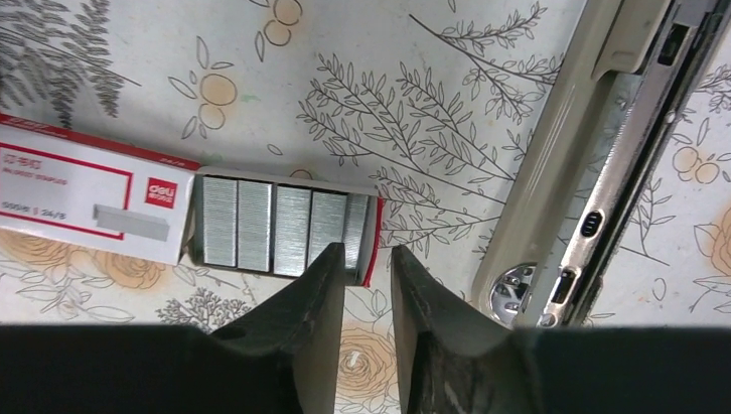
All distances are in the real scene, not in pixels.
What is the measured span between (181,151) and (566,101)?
13.7cm

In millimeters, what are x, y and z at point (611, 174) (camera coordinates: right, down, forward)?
(74, -10, 129)

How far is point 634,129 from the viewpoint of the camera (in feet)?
0.406

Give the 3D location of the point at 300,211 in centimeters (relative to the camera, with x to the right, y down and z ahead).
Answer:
(-2.4, 0.1, 15.9)

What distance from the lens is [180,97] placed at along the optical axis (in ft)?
0.505

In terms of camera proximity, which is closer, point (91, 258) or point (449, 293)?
point (449, 293)

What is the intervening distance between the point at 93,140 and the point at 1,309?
0.334 ft

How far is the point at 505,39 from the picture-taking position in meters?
0.143

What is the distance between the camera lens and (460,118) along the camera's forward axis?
153 mm

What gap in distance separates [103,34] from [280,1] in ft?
0.205

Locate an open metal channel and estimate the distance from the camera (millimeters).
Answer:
(623, 136), 124 millimeters

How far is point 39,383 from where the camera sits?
0.032m

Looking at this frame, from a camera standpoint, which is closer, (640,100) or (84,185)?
(640,100)

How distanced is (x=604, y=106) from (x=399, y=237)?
8.3 cm

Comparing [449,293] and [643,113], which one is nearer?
[449,293]

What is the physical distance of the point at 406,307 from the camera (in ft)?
0.327

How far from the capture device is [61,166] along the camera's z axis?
148 mm

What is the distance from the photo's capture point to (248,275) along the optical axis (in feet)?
0.589
